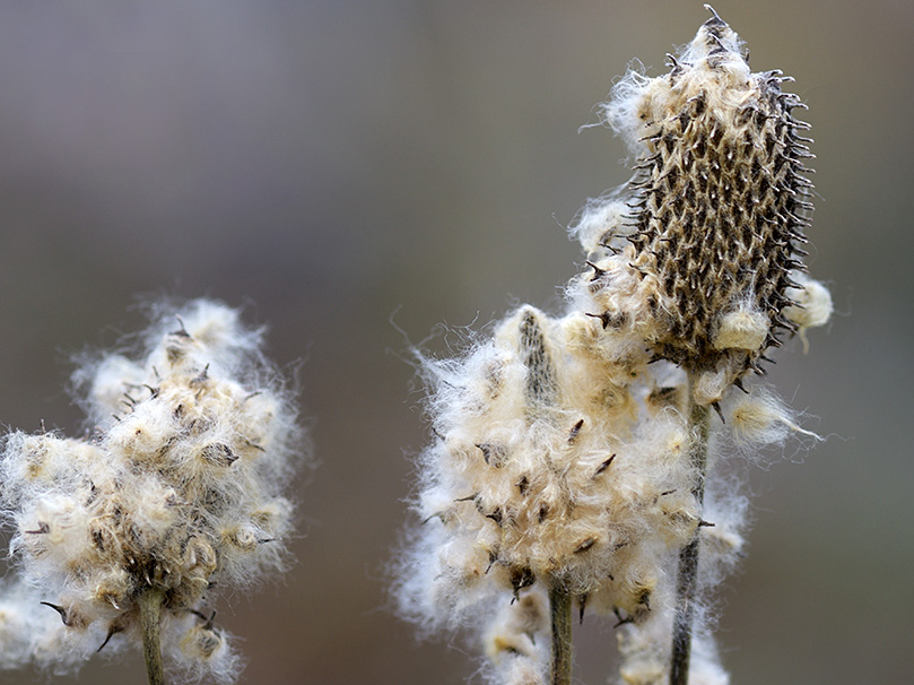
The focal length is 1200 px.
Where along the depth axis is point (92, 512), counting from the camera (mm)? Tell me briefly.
72 mm from the camera.
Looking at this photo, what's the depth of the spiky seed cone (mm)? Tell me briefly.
About 72 mm.
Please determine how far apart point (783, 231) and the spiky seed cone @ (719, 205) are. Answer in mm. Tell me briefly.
Looks like 5 mm.
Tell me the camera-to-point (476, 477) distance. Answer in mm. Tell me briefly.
Looks like 75 mm.
